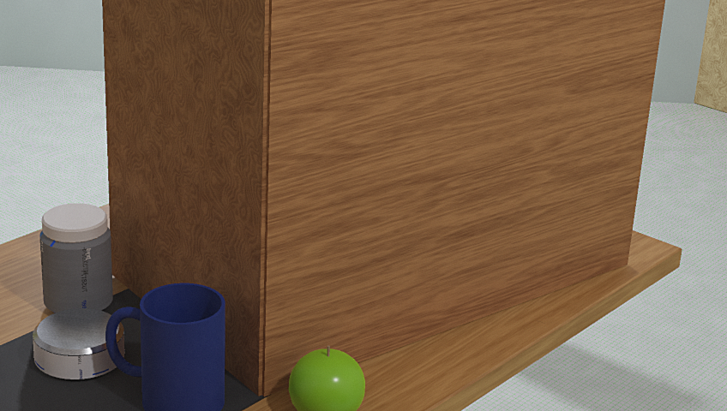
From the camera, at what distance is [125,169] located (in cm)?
141.8

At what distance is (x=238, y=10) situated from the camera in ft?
3.86

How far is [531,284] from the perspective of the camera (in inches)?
58.53

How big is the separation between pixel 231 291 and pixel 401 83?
0.815 feet

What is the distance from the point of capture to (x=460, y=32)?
128.4 centimetres

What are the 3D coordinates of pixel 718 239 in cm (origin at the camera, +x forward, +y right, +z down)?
(313.0, 79.5, 7.6)

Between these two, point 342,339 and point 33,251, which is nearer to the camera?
point 342,339

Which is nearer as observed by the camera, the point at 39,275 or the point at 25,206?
the point at 39,275

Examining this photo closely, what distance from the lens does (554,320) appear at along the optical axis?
146.2 centimetres

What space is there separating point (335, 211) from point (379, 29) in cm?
17.1

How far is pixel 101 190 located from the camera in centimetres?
321.1

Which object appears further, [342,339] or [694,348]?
[694,348]

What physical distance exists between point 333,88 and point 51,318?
1.210 ft

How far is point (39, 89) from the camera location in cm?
377.2

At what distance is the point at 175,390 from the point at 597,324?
1642 millimetres

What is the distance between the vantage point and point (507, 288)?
57.65 inches

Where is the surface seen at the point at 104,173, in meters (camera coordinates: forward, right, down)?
(3.298, -0.611, -0.076)
